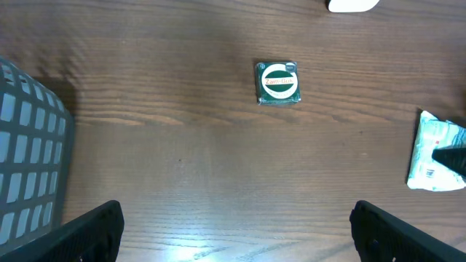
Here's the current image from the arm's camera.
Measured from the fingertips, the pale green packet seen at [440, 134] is 0.440 m away.
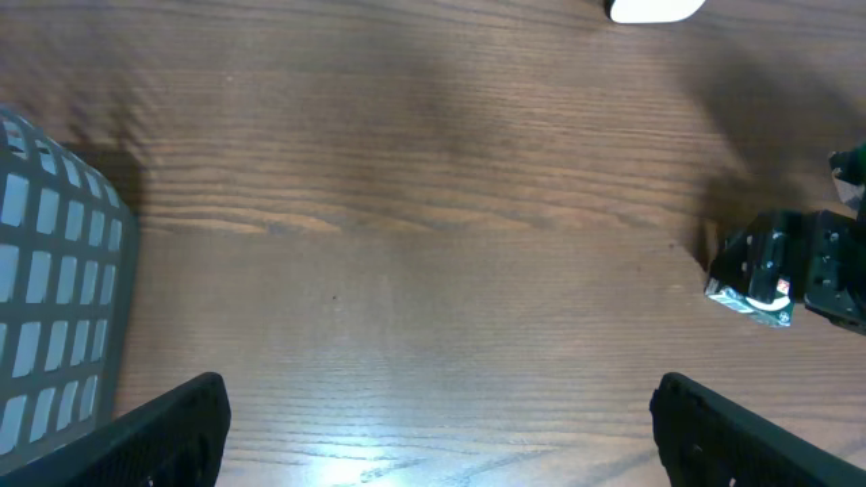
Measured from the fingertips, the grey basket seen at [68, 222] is 0.264 m away.
